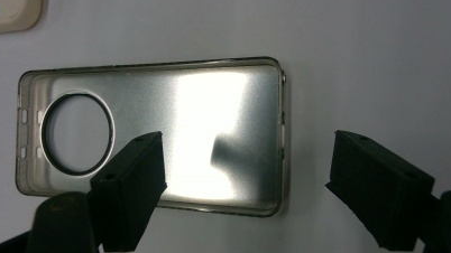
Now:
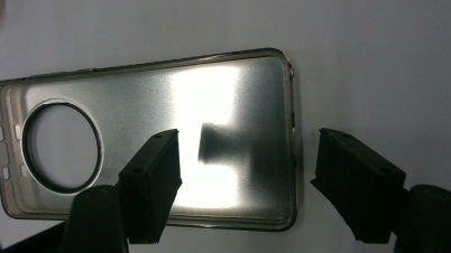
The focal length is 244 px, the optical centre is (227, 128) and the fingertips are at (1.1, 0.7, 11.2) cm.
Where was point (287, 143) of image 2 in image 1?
[277, 138]
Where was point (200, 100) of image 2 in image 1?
[205, 98]
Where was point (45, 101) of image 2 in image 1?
[68, 91]
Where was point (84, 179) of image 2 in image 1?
[93, 164]
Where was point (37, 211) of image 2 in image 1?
[45, 190]
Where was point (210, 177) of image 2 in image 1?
[206, 167]
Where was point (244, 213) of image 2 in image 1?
[234, 201]
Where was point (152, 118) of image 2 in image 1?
[161, 111]
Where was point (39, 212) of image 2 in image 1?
[47, 191]
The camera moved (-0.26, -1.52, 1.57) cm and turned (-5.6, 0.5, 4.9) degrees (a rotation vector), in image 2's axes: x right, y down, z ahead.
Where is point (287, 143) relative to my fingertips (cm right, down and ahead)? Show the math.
Match in image 1: (277, 138)
Lens distortion: small
Without the rotation = (277, 138) rotated by (5.6, -0.5, -4.9) degrees = (275, 110)
Parallax in y = 110 - 143 = -33 px
Pixels from centre = 110 - 128 = -18 px
Depth = (focal length · move down - pixels from centre · move ahead) / parallax = (244 · (-1.52) - (-18) · 1.57) / (-33) = (-370.88 - (-28.26)) / (-33) = -342.62 / (-33) = 10.4 cm
Right of the camera = (x - centre x) · depth / focal length = (287 - 227) · 10.4 / 244 = 2.6 cm
Down from the camera = (y - centre y) · depth / focal length = (143 - 128) · 10.4 / 244 = 0.6 cm
Offset = (right, down, depth) - fingertips = (2.6, 0.6, 10.4) - (1.1, 0.7, 11.2) = (1.5, -0.1, -0.8) cm
Would the fingertips close on that exact spot? yes
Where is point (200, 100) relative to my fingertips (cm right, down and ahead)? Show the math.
Match in image 1: (205, 98)
Lens distortion: small
Without the rotation = (205, 98) rotated by (5.6, -0.5, -4.9) degrees = (199, 76)
Parallax in y = 76 - 100 = -24 px
Pixels from centre = 76 - 128 = -52 px
Depth = (focal length · move down - pixels from centre · move ahead) / parallax = (244 · (-1.52) - (-52) · 1.57) / (-24) = (-370.88 - (-81.64)) / (-24) = -289.24 / (-24) = 12.1 cm
Right of the camera = (x - centre x) · depth / focal length = (200 - 227) · 12.1 / 244 = -1.3 cm
Down from the camera = (y - centre y) · depth / focal length = (100 - 128) · 12.1 / 244 = -1.4 cm
Offset = (right, down, depth) - fingertips = (-1.3, -1.4, 12.1) - (1.1, 0.7, 11.2) = (-2.4, -2.1, 0.9) cm
Would the fingertips close on that exact spot? maybe
